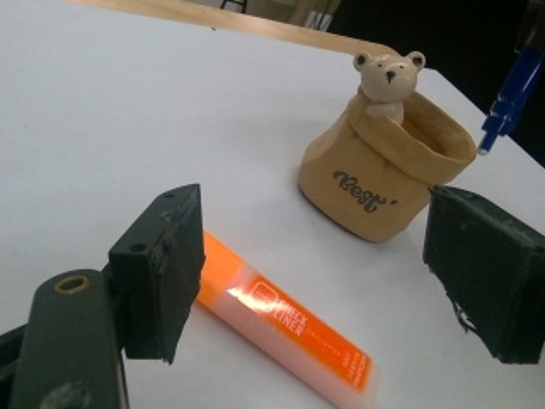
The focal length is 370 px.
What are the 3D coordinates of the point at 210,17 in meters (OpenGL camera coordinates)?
(-0.072, 0.219, -0.433)

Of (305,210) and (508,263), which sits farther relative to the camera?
(305,210)

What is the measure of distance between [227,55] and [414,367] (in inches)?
11.52

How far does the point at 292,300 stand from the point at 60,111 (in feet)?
0.554

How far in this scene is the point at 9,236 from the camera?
0.154 metres

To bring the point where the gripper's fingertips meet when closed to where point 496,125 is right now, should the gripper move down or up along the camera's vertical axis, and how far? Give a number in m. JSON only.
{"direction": "up", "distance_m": 0.042}

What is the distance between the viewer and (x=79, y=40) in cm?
26.7

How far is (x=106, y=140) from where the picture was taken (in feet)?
0.694

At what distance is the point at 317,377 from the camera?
0.508ft

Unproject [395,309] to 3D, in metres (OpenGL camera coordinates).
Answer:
(0.072, -0.061, -0.213)

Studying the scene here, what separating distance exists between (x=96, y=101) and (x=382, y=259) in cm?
20.6

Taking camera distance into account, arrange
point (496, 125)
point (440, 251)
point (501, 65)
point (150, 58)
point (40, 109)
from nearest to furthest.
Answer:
point (440, 251), point (496, 125), point (40, 109), point (150, 58), point (501, 65)

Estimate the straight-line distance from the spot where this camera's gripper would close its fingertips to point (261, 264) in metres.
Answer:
0.091

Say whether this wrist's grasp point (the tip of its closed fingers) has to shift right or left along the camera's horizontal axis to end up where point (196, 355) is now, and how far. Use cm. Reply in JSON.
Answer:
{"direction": "left", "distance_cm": 4.2}

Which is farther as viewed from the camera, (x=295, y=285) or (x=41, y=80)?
(x=41, y=80)

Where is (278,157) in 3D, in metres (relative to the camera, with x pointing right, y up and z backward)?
(0.005, 0.034, -0.266)

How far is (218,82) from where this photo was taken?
0.995 ft

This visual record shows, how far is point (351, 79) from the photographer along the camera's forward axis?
1.391 ft

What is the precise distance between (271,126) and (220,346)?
0.180m

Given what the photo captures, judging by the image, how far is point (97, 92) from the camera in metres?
0.236

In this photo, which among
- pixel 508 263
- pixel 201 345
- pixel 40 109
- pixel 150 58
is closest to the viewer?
pixel 508 263

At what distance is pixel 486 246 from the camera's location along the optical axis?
0.080 m

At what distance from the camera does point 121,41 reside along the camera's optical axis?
287 millimetres

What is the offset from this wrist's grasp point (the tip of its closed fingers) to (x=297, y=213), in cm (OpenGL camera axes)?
(0.4, -0.4, -12.2)

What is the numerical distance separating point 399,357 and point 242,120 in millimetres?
191

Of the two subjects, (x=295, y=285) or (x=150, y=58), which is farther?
(x=150, y=58)

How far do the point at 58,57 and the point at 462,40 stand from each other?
123.9cm
